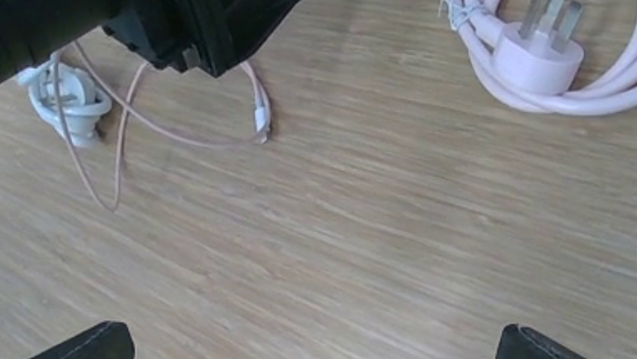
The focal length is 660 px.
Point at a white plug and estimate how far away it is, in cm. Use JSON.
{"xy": [539, 59], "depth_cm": 26.6}
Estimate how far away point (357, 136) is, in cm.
35.5
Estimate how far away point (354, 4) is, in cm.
36.2
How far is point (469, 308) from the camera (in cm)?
31.1
